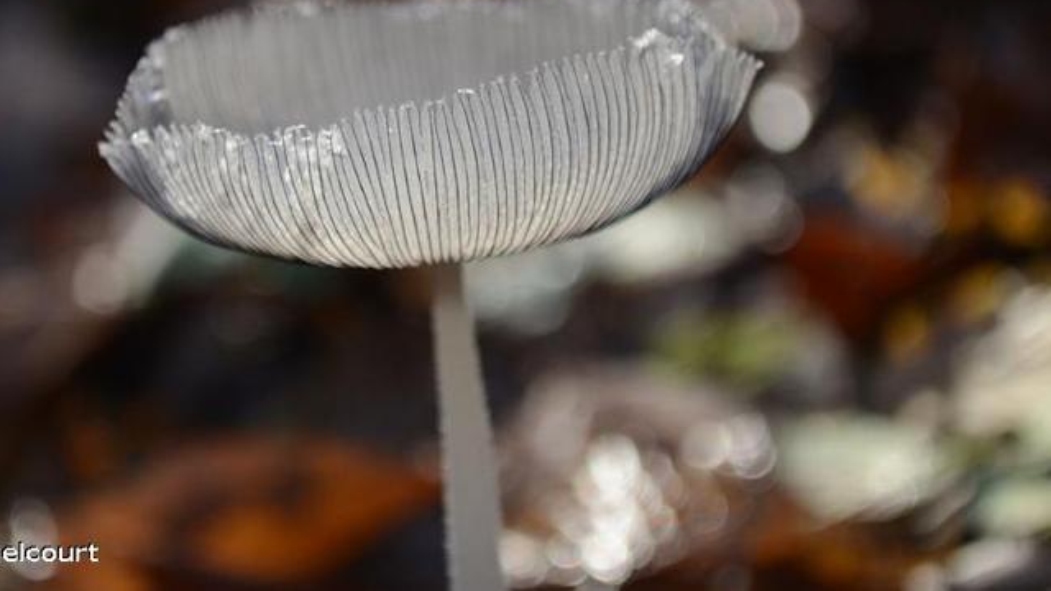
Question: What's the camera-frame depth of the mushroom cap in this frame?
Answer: 5.7 inches

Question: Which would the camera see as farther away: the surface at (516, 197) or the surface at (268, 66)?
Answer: the surface at (268, 66)

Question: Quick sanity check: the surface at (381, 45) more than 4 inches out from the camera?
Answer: yes

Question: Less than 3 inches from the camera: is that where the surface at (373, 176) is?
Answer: no

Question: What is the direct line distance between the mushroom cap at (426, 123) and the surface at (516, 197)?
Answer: 0.3 inches

